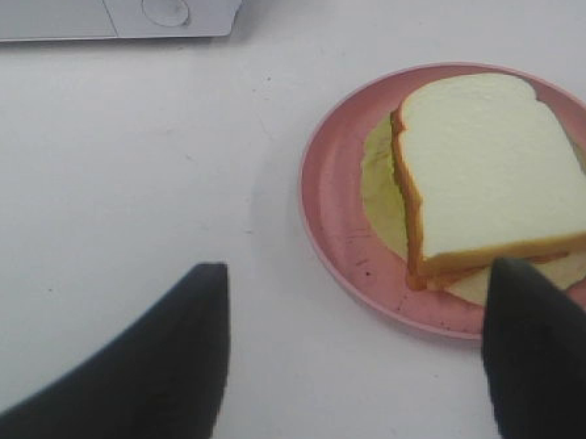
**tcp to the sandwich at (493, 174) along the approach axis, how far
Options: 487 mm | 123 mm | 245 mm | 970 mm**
245 mm

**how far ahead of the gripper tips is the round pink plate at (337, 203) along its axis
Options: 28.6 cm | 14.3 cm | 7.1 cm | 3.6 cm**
28.6 cm

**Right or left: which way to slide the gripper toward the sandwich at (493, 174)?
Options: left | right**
right

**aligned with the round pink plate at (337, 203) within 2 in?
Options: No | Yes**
No

